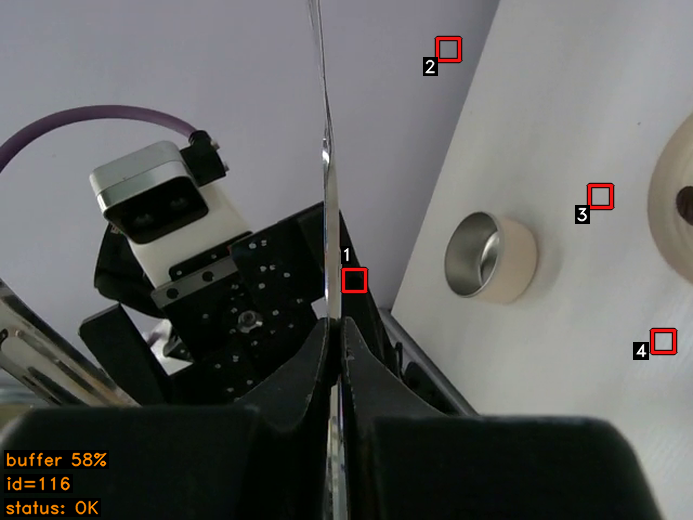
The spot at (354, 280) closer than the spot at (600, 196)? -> Yes.
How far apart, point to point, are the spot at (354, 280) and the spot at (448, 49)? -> 738 millimeters.
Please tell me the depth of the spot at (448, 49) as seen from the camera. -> 797 millimeters.
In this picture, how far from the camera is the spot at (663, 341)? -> 369 millimeters.
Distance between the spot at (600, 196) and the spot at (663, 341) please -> 168 millimeters.
